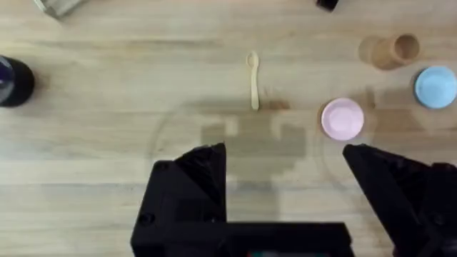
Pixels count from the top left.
Q: Could you tell me the width of the pink plate?
(A) 2 cm
(B) 17 cm
(C) 4 cm
(D) 8 cm
A: D
